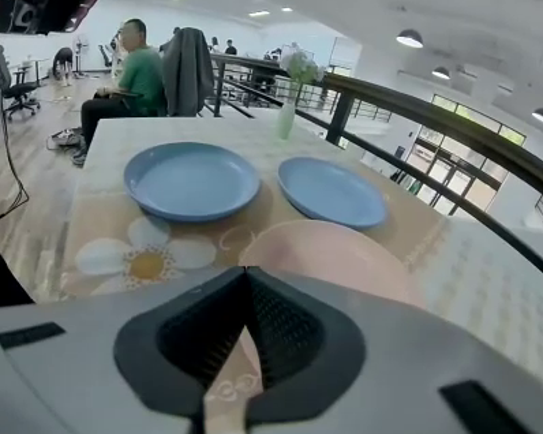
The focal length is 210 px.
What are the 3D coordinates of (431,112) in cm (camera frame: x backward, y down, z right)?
(-51.9, -30.0, 52.6)

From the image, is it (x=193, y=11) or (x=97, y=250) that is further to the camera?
(x=193, y=11)

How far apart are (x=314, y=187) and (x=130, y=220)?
1.214 feet

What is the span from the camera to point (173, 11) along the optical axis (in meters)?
2.89

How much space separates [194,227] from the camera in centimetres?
29.7

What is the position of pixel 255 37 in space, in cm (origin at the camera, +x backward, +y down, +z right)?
(-380.8, -435.4, -29.4)

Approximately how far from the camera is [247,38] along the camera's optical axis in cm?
378.0

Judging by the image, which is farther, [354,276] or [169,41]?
[169,41]

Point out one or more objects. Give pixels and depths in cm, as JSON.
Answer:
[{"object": "pink plate", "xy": [333, 255], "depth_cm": 31.8}]

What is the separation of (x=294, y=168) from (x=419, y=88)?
6221 mm

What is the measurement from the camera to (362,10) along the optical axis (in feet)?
8.93

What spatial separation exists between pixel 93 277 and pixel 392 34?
5.90 meters

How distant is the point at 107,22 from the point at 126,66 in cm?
461.3

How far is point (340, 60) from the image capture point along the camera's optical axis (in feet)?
13.53

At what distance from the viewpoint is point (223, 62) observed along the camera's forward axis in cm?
144.6

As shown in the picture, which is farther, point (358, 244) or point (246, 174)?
point (246, 174)

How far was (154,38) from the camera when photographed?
3162mm

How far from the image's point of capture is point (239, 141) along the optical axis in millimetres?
584
